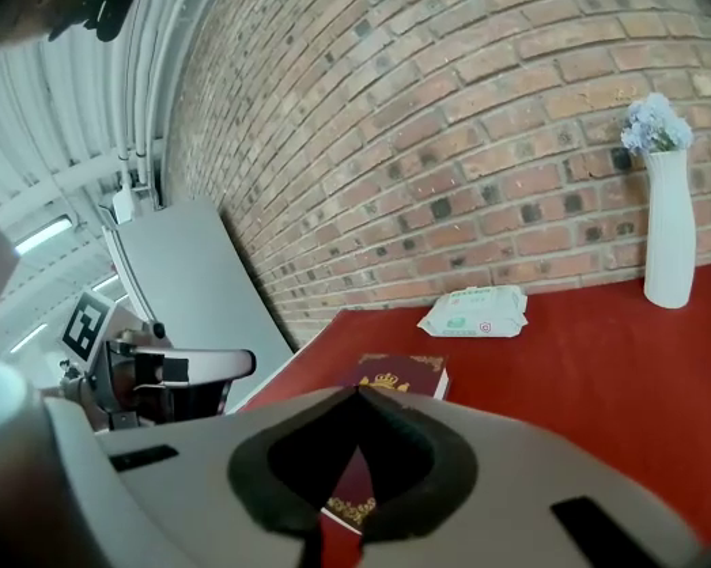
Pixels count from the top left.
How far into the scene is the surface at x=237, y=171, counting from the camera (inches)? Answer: Roughly 30.9in.
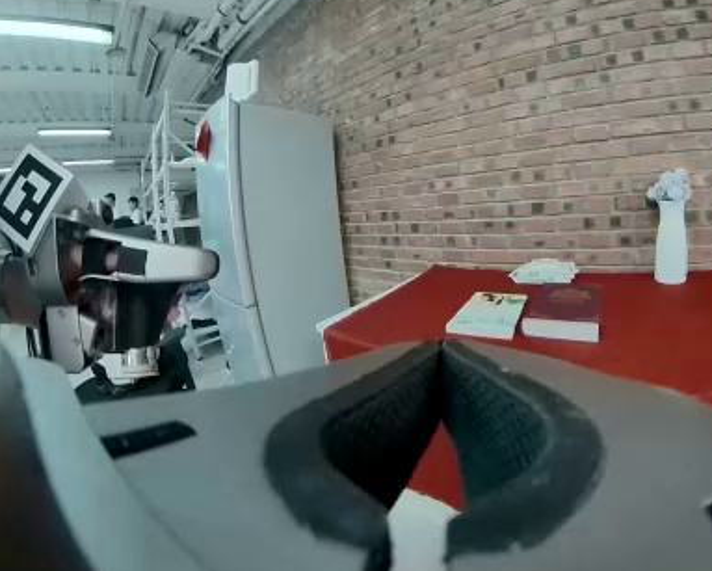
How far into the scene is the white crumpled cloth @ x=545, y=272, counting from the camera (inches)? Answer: Roughly 28.1in.
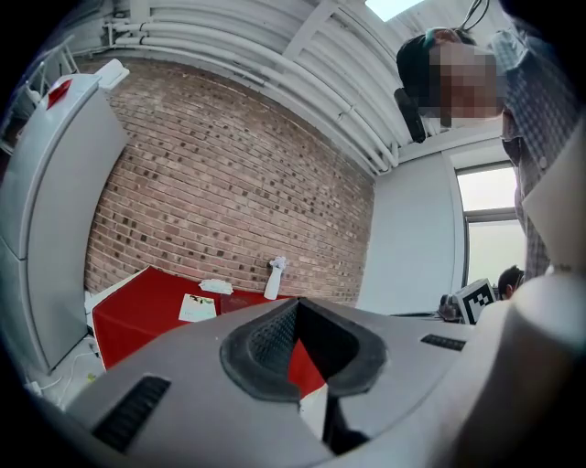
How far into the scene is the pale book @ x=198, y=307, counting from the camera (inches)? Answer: Roughly 18.8in.
